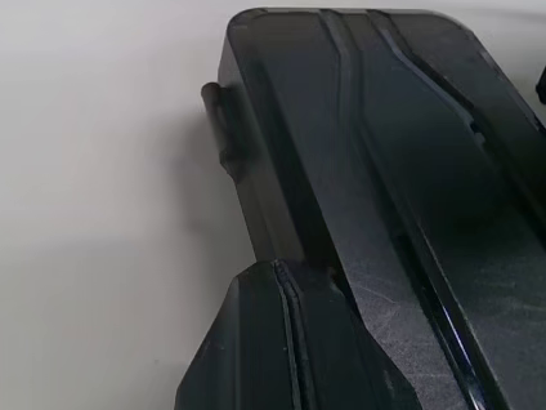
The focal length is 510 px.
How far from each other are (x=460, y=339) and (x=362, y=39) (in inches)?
3.52

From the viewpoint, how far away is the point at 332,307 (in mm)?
75

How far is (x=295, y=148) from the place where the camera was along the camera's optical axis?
0.388 ft

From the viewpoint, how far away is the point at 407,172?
12.0 cm

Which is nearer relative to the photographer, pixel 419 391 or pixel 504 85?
pixel 419 391

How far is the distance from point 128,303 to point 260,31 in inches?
3.19

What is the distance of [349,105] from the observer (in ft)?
0.428

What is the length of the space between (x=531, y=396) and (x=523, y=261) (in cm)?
3.0

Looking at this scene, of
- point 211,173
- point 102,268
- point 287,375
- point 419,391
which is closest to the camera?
point 287,375

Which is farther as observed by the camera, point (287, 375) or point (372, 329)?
point (372, 329)

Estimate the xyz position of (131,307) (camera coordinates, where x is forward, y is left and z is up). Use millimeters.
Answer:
(112, 32, -23)

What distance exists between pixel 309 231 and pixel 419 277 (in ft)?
0.076

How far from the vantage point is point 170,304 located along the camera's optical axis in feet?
0.373

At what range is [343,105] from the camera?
0.130m

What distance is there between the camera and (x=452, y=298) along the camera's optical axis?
0.331 ft

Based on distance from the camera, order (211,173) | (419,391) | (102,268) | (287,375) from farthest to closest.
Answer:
1. (211,173)
2. (102,268)
3. (419,391)
4. (287,375)

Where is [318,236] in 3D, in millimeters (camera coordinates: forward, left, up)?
(105, -9, -7)

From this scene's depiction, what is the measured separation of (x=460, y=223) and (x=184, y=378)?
0.074 m

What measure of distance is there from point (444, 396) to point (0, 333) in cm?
8.9

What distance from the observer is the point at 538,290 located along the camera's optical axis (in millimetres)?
107

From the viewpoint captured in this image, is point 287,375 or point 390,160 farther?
point 390,160

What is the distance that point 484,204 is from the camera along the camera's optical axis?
119 mm

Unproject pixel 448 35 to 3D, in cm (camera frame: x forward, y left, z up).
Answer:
(15.9, -5.2, 5.0)
